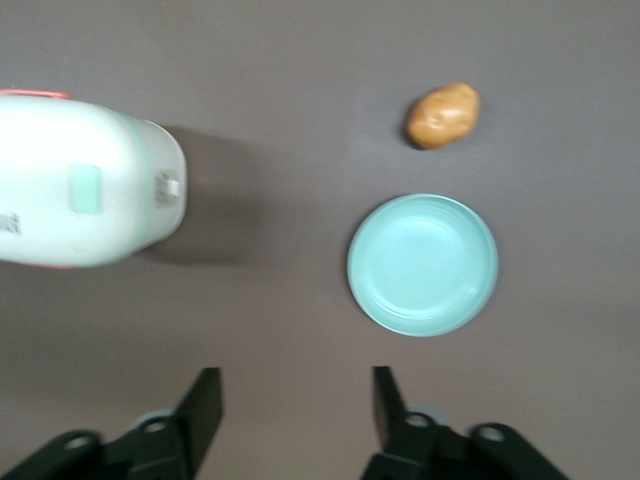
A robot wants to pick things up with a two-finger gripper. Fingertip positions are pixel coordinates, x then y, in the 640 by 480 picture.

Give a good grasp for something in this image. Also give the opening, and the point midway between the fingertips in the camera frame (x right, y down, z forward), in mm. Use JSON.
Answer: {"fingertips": [[428, 85], [453, 150]], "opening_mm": 86, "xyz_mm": [147, -155, 485]}

